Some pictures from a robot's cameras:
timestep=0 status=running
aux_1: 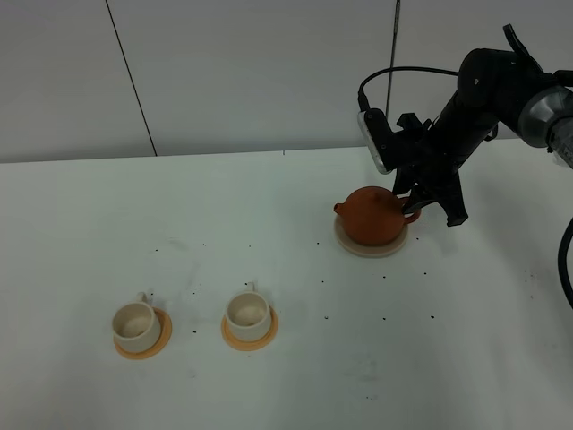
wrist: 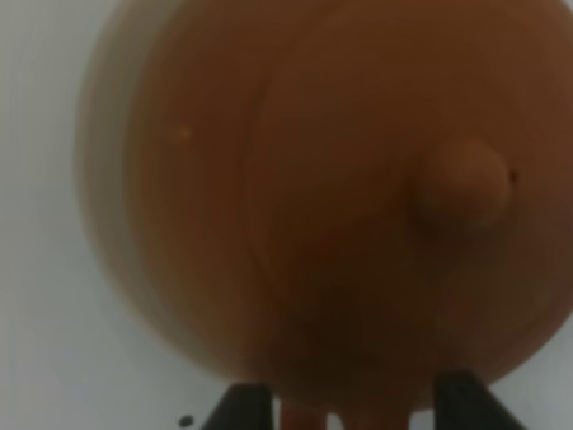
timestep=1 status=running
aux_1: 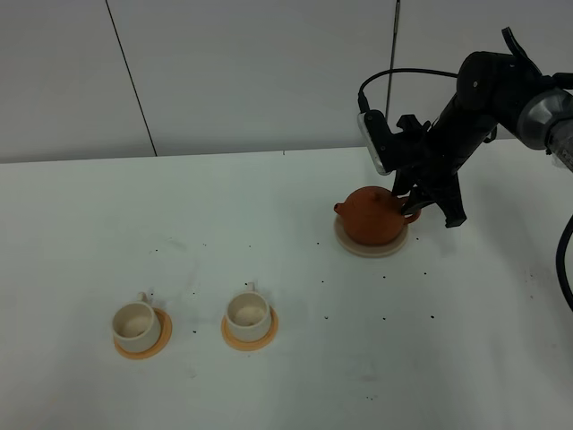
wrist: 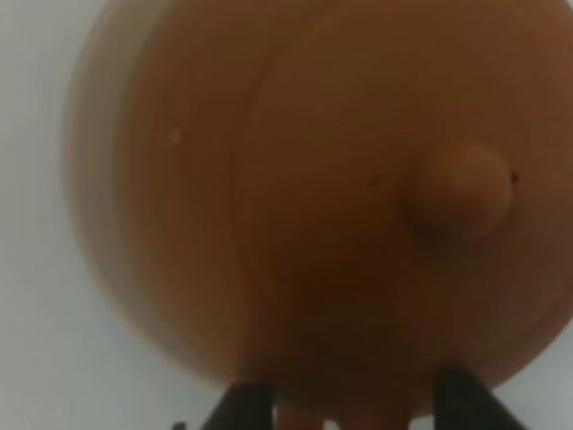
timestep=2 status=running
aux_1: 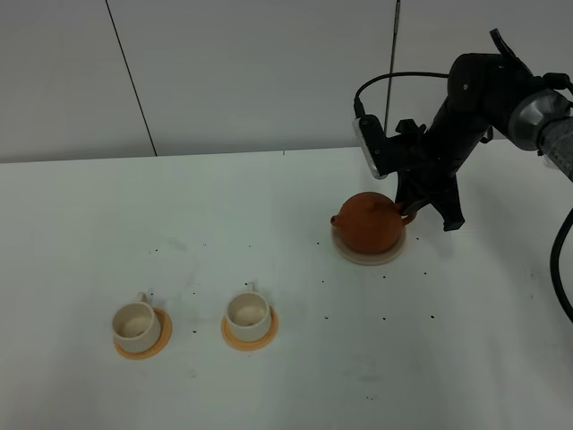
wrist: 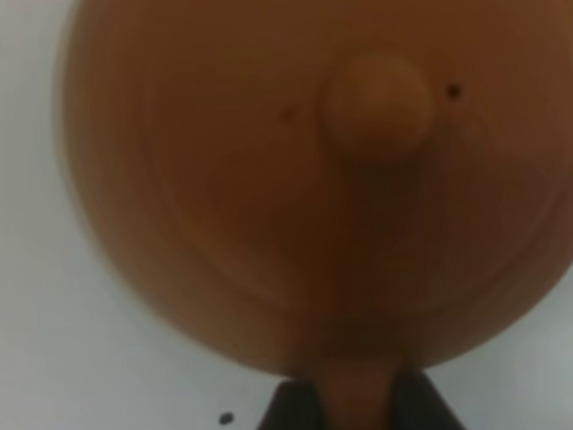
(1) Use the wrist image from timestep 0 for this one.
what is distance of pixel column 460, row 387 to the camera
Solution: 108 millimeters.
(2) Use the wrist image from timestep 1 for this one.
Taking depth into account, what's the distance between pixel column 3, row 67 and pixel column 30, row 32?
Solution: 8 millimeters.
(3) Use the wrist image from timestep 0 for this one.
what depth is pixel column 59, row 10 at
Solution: 158 millimeters.
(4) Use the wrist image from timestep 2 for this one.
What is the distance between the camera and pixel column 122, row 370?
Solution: 167 millimeters.
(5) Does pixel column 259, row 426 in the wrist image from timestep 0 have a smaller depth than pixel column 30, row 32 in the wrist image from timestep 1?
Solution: Yes.
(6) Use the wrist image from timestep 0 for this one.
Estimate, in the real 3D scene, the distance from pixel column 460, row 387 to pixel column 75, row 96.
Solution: 98 millimeters.
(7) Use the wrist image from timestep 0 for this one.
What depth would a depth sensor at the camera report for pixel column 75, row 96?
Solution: 161 millimeters.
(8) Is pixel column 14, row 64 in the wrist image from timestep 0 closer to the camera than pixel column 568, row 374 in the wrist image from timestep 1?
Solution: Yes.
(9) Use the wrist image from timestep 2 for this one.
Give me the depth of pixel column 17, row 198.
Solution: 158 millimeters.
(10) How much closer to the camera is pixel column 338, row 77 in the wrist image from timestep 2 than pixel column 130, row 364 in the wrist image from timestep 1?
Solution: 23 millimeters.
